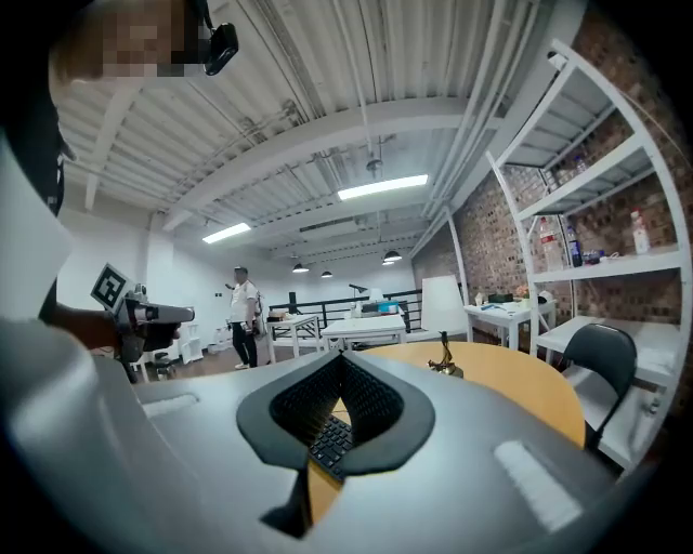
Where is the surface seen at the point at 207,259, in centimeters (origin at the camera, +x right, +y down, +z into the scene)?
(-401.3, -44.6, 406.1)

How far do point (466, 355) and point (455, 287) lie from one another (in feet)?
1.441

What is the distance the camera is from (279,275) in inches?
233.21

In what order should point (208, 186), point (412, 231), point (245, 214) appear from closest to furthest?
point (208, 186)
point (245, 214)
point (412, 231)

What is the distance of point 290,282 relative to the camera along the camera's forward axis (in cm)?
590.5

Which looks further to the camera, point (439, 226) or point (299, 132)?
point (439, 226)

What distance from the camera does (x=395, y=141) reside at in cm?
194.1

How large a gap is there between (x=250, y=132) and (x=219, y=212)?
2.294 metres

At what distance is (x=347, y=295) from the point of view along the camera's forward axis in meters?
5.643

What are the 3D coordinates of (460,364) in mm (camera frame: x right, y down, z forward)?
(540, 411, 593)

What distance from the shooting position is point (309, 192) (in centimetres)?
307.7

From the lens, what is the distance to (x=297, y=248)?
563.8cm

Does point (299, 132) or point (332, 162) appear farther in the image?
point (332, 162)

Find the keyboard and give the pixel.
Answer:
[331, 439]

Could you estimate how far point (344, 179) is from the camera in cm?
281.2

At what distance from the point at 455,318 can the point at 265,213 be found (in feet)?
13.816

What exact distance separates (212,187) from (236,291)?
1.730 m

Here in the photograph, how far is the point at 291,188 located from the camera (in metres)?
2.898
